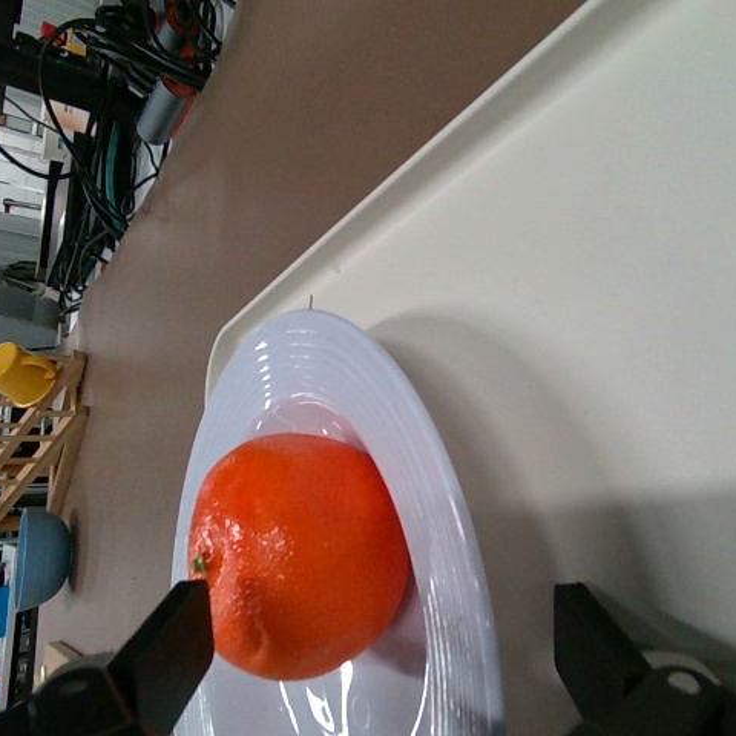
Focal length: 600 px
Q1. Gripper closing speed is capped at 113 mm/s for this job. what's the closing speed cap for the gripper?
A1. The cap is 113 mm/s.

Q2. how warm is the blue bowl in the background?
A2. Can't tell its temperature from a photo.

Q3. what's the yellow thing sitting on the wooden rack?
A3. It's a yellow mug.

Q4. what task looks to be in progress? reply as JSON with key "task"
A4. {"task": "picking up or placing an orange fruit on a plate"}

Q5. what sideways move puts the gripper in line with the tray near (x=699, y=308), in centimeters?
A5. Right: 6.9 cm.

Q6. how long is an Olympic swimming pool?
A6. 50 metres

